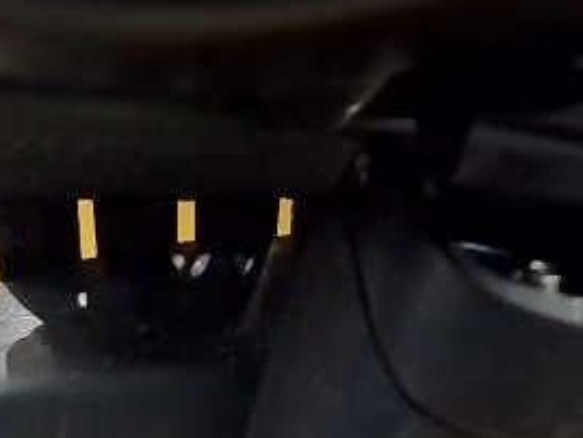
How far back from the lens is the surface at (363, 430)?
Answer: Approximately 0.063 m
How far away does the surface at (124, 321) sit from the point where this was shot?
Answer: Approximately 0.082 m
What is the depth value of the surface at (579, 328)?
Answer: Approximately 0.058 m
